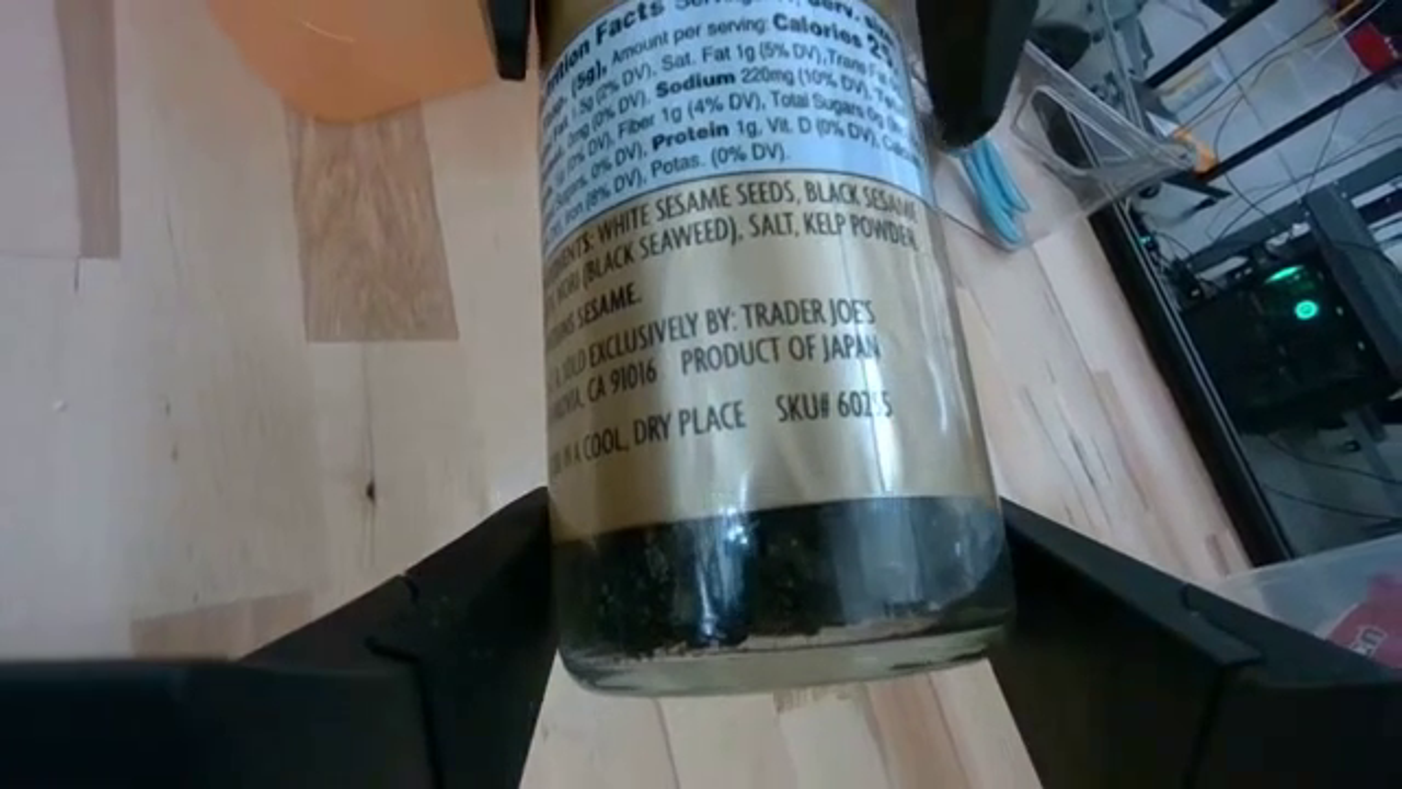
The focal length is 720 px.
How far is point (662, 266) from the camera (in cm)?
7.7
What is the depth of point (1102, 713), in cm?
7.3
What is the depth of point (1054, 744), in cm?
8.1
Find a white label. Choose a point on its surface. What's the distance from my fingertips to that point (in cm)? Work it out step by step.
Where the fingertips would meet: pixel (770, 521), depth ≈ 10.9 cm
White label: pixel (704, 88), depth ≈ 7.9 cm
Forward = object depth − fingertip depth = 7.9 − 10.9 = -3.0 cm
Right of the fingertips ≈ -1.0 cm
Down from the fingertips ≈ -5.3 cm
Straight-line distance = √(forward² + right² + down²) = √((-3.0)² + (-1.0)² + (-5.3)²) = 6.2 cm
